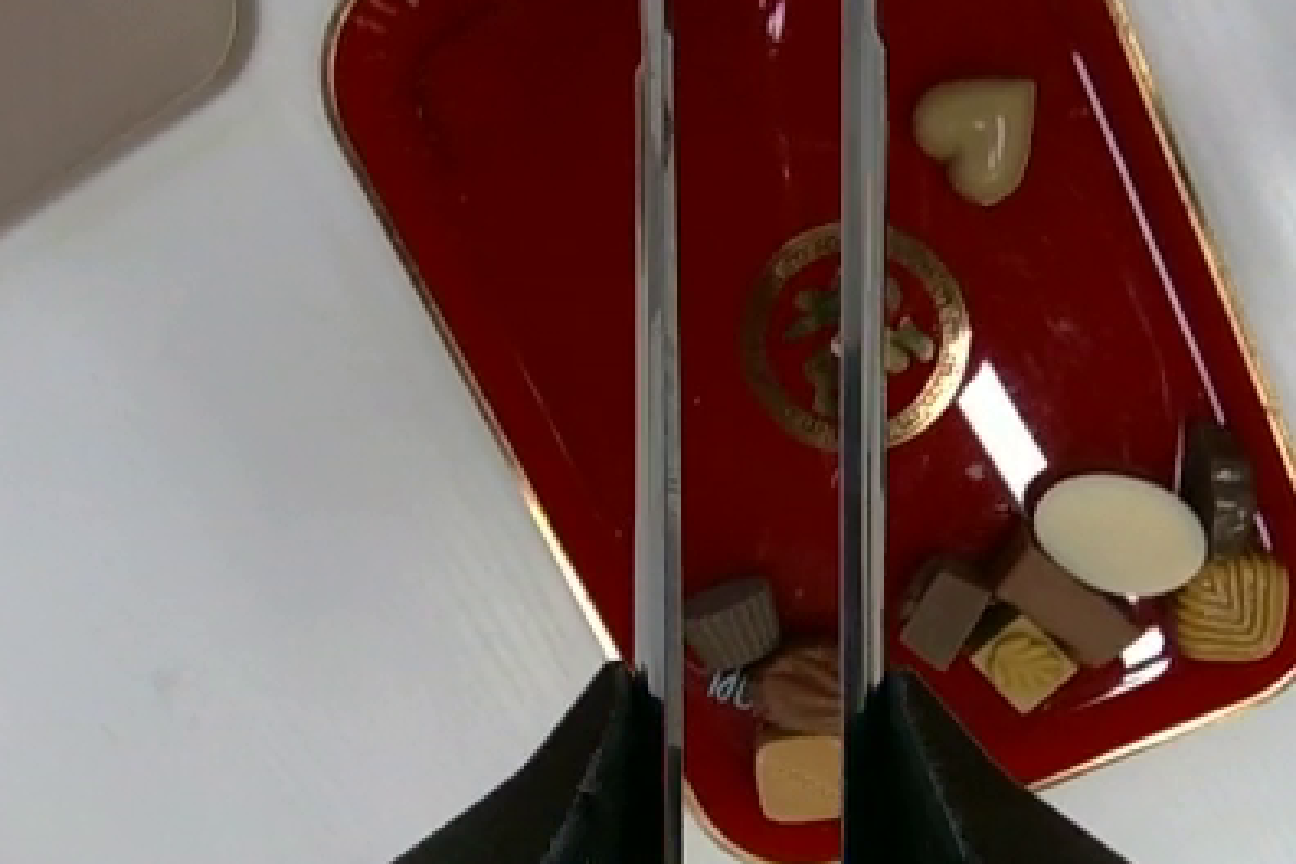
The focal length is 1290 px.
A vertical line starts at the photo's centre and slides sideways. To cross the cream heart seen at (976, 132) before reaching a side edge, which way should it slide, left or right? Right.
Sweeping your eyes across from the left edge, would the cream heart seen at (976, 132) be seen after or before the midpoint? After.
